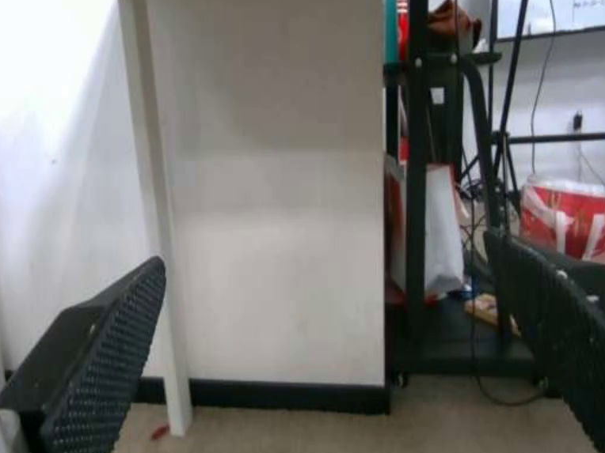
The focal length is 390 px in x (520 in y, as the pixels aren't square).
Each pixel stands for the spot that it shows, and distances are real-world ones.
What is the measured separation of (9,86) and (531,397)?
125.0cm

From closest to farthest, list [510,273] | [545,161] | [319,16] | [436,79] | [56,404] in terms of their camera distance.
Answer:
[56,404]
[510,273]
[319,16]
[436,79]
[545,161]

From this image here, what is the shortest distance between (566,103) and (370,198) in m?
2.473

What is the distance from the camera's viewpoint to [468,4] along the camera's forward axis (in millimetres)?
2388

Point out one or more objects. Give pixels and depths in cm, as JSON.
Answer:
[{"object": "black rack", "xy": [416, 202], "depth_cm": 87.4}]

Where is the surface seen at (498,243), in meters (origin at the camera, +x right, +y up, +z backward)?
(0.058, -0.004, -0.116)

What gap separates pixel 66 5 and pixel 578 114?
292.1 cm

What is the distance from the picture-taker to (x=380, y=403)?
82.6 cm

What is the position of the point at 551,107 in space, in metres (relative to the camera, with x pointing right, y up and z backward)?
(1.640, 0.592, -2.579)

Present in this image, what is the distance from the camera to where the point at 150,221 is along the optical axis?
716 mm

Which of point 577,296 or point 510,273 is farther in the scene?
point 510,273

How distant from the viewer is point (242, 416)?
83.8 cm

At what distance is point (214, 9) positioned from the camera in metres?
0.729

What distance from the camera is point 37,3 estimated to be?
767 mm

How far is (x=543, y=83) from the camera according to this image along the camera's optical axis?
100.74 inches

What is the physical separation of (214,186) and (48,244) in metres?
0.410

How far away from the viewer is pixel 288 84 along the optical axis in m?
0.741
